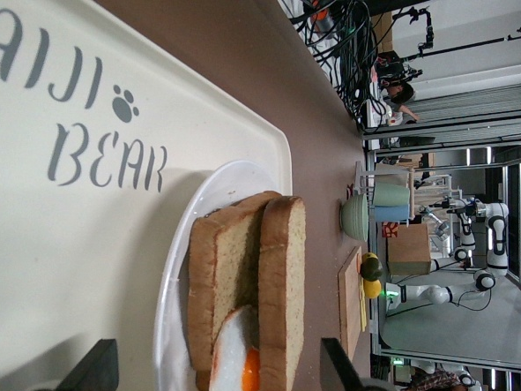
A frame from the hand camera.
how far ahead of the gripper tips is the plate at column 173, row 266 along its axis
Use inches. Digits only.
1.1
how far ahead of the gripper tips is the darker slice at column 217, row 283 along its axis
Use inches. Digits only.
1.9
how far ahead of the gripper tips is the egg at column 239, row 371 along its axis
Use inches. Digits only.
2.4
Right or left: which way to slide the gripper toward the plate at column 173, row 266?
left
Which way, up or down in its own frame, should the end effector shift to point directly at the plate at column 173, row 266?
up
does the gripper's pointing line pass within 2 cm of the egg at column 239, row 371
no
